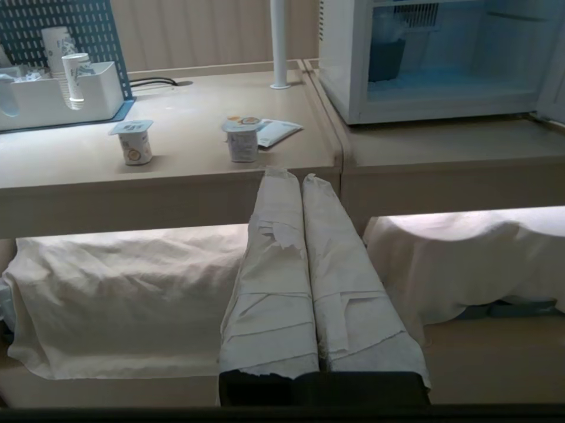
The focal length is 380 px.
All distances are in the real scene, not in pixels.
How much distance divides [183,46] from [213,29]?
104 mm

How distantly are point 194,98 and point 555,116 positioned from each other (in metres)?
0.76

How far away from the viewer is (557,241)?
843mm

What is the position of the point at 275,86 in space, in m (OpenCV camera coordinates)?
(-0.021, -0.332, 1.017)

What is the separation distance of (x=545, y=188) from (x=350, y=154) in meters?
0.34

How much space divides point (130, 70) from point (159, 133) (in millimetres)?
527

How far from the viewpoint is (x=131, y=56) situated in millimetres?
1149

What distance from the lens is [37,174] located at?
631mm

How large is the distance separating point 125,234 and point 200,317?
280mm

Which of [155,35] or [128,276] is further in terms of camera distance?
[155,35]

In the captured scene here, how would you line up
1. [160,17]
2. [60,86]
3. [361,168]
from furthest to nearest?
[160,17] > [60,86] > [361,168]

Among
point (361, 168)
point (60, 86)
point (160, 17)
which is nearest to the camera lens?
point (361, 168)

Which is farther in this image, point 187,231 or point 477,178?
point 187,231

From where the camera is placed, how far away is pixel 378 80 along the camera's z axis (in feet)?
2.64

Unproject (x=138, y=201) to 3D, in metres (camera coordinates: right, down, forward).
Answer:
(-0.237, -0.016, 0.622)

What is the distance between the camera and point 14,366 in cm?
88.7

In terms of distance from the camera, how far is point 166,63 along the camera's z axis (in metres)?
1.17

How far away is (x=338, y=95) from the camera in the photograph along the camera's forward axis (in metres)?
0.77

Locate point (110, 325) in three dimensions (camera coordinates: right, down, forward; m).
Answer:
(-0.411, 0.274, 0.897)

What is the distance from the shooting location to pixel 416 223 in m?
0.89

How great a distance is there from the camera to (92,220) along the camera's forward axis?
0.64m

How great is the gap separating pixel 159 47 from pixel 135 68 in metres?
0.10

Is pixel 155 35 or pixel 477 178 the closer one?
pixel 477 178
